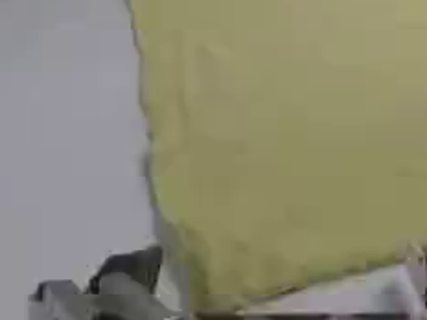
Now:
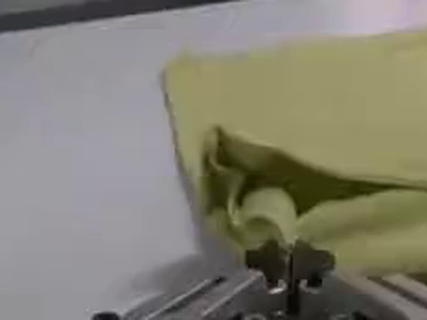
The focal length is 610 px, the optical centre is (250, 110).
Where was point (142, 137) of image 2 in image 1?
[37, 84]
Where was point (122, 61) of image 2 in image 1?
[29, 17]
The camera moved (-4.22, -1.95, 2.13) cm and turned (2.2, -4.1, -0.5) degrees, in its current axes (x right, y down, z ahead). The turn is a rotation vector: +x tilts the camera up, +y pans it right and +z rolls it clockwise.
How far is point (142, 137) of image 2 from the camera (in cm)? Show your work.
Match in image 1: (37, 84)
Lens distortion: small
Without the rotation = (37, 84) rotated by (-2.2, 4.1, 0.5) degrees = (85, 106)
Parallax in x = 85 - 142 = -57 px
Pixels from centre = 85 - 250 = -165 px
Depth = (focal length * move right - pixels from centre * move ahead) / parallax = (610 * (-4.22) - (-165) * 2.13) / (-57) = (-2574.2 - (-351.45)) / (-57) = -2222.75 / (-57) = 39.0 cm
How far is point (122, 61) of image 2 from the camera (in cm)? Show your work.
Match in image 1: (29, 17)
Lens distortion: small
Without the rotation = (29, 17) rotated by (-2.2, 4.1, 0.5) degrees = (79, 41)
Parallax in x = 79 - 122 = -43 px
Pixels from centre = 79 - 250 = -171 px
Depth = (focal length * move right - pixels from centre * move ahead) / parallax = (610 * (-4.22) - (-171) * 2.13) / (-43) = (-2574.2 - (-364.23)) / (-43) = -2209.97 / (-43) = 51.4 cm
